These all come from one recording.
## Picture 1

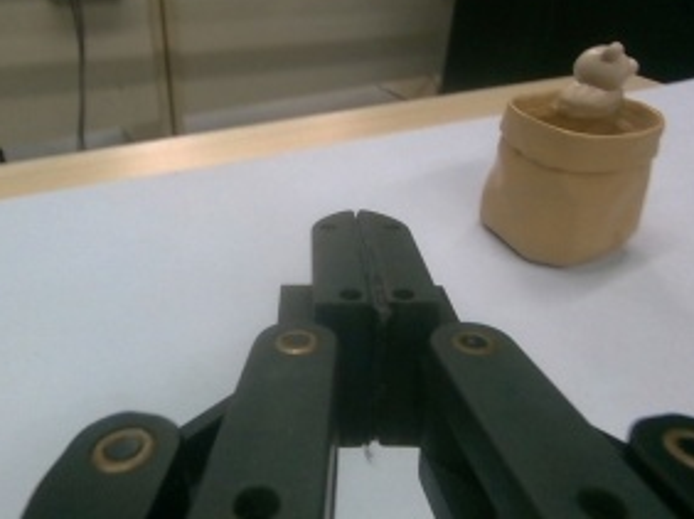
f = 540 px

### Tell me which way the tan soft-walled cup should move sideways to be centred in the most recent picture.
left

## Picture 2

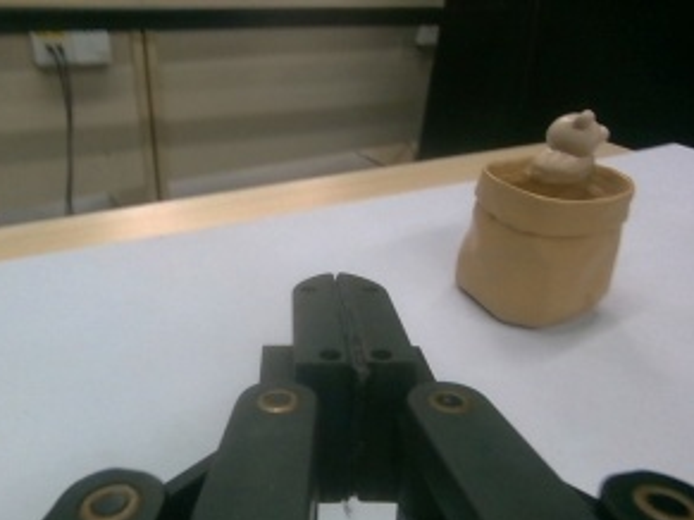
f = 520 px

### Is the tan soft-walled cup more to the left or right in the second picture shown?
right

